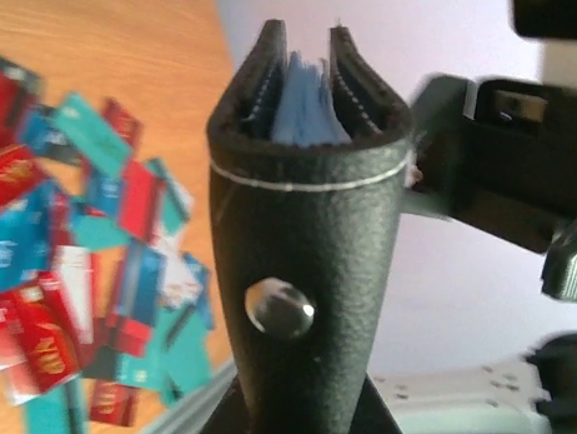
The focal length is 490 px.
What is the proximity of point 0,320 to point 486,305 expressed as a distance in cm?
66.3

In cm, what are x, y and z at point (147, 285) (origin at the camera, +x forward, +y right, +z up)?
(51.2, -14.6, -7.1)

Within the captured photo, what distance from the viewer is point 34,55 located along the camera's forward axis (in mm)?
452

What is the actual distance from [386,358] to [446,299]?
15.4cm

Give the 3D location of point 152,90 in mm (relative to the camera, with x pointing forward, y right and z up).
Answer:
(599, -166, 155)

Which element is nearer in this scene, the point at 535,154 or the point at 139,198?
the point at 535,154

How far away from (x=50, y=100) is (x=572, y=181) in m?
0.438

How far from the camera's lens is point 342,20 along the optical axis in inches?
30.03

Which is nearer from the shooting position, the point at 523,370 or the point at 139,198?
the point at 523,370

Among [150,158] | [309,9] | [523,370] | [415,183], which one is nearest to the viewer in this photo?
[415,183]

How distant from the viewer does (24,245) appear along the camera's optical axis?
395 mm

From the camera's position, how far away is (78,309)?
42.4cm

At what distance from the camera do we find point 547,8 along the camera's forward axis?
0.180 metres

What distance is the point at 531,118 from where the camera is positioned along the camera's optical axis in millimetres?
204

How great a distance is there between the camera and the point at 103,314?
17.79 inches

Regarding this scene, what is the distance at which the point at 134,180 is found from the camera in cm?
53.0

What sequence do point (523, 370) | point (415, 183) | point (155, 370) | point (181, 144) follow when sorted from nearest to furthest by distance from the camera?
point (415, 183) → point (523, 370) → point (155, 370) → point (181, 144)

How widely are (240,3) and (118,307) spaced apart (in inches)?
22.58

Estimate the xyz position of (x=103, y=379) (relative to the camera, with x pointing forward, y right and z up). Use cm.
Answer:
(43.6, -16.4, -14.4)

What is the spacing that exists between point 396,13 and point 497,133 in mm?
590

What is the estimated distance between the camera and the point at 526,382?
444 mm

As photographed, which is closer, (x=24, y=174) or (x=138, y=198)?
(x=24, y=174)

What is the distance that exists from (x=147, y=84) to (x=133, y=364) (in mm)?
327
